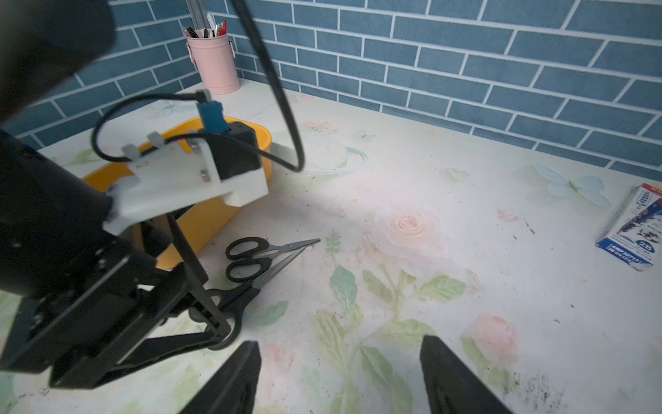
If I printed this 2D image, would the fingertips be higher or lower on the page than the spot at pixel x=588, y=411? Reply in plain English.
The fingertips are higher in the 2D image.

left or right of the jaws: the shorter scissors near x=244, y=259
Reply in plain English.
The lateral correction needed for the shorter scissors near x=244, y=259 is to the left.

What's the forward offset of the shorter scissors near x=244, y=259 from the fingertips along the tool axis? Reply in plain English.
For the fingertips to be even with the shorter scissors near x=244, y=259, the arm must advance 169 mm.

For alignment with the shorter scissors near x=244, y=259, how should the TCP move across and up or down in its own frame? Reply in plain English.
To line the gripper up with the shorter scissors near x=244, y=259 in its own frame, it should move 112 mm to the left and 85 mm down.

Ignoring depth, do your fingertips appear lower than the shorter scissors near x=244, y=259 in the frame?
Yes.

